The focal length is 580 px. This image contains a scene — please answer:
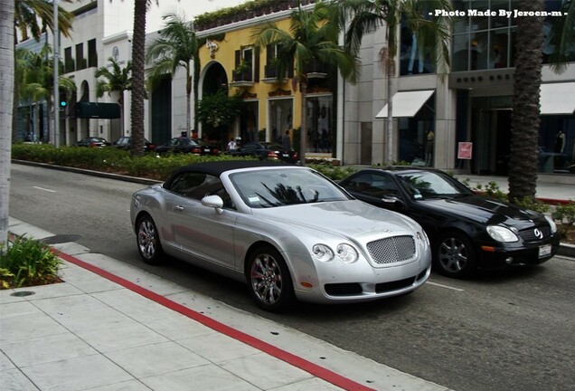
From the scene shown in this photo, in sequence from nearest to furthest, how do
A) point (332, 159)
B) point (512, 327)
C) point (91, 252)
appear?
point (512, 327), point (91, 252), point (332, 159)

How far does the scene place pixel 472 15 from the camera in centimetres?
2536

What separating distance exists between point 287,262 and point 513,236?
337cm

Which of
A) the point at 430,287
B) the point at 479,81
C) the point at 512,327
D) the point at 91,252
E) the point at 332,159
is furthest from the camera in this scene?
the point at 332,159

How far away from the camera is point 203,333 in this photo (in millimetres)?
5324

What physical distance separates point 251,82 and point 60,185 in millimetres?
19432

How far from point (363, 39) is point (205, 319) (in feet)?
91.8

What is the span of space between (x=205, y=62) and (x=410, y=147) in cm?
1918

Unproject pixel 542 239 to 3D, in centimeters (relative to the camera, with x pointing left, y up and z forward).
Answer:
(-345, -59, 778)

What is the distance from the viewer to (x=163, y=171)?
21.5 m

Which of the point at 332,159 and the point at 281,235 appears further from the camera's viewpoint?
the point at 332,159

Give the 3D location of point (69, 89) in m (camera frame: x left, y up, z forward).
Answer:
(21.42, 10.42, 56.47)

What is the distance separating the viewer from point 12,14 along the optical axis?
7066 millimetres

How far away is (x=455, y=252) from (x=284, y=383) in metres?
4.25

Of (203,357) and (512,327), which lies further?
(512,327)

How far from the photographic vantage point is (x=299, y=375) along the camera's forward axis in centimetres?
443

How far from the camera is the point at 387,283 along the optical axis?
19.6 ft

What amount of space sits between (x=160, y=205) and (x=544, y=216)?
221 inches

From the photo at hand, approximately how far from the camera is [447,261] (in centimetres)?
789

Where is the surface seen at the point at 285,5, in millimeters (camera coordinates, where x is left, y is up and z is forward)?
(138, 11551, 35094)

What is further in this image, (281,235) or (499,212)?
(499,212)

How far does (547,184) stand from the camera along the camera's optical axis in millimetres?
23297

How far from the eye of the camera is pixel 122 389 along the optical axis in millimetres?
4027
